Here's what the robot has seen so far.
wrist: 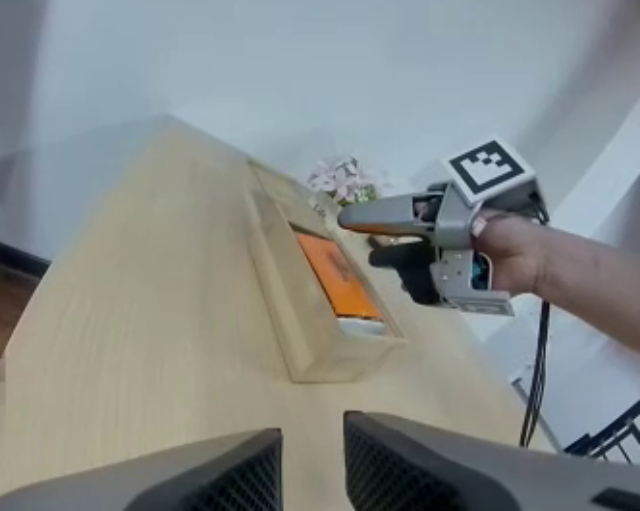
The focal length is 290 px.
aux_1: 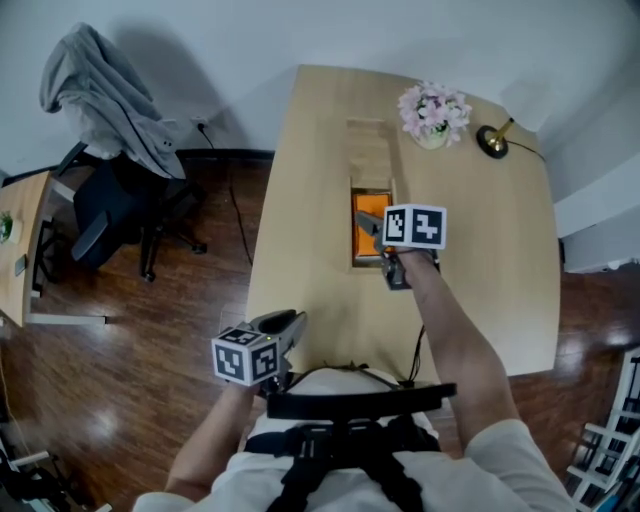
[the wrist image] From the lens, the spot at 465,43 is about 786 mm away.
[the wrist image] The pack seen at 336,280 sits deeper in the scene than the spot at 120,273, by 88 mm.
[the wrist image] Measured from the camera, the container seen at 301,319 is 274 mm away.
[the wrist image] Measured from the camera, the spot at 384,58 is 766 mm away.
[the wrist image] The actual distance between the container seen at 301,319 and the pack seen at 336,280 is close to 64 mm.
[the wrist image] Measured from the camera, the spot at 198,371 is 205 mm away.
